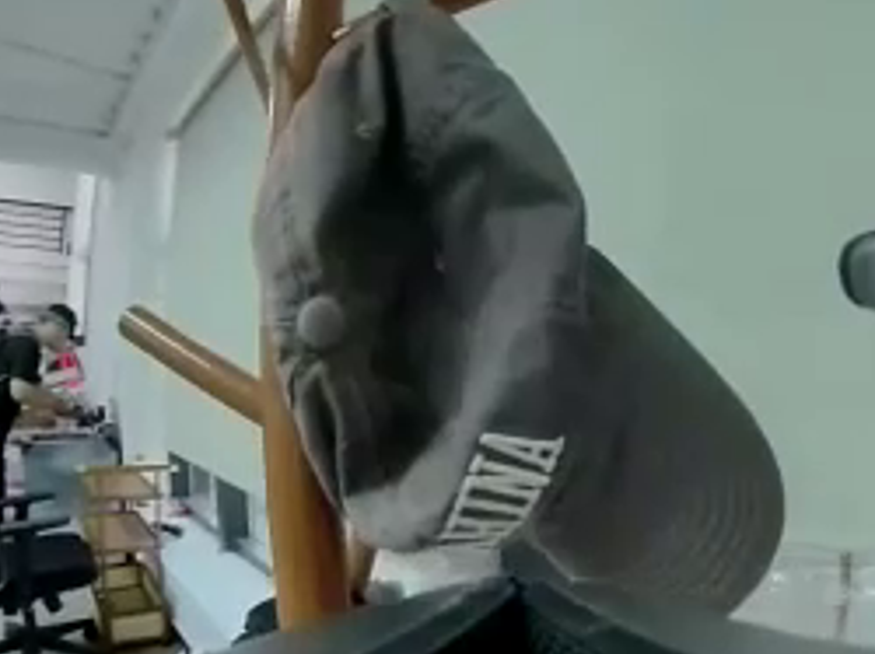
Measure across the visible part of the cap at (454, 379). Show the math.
True size ≈ 12.7 cm
Opposite edges: (319, 476), (612, 267)
Apparent size = sqrt((612 - 319)^2 + (476 - 267)^2) = 360 px
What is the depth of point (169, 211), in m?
2.688
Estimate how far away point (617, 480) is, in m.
0.176
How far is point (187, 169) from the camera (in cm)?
248.2
